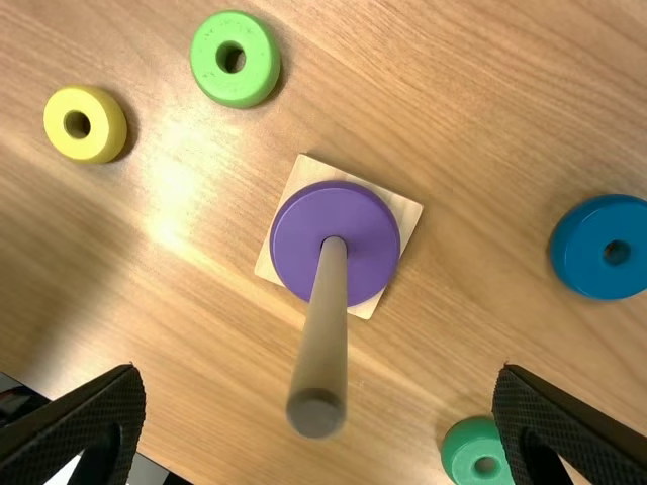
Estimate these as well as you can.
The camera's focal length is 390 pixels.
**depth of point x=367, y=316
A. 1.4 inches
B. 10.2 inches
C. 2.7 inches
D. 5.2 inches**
B

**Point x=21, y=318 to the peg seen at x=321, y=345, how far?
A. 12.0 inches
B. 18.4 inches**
A

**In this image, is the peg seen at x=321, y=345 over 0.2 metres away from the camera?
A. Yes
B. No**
B

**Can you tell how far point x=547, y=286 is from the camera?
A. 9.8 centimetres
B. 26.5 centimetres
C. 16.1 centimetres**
B

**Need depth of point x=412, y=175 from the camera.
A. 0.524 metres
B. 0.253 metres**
B

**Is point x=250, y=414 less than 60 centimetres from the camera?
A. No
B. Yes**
B

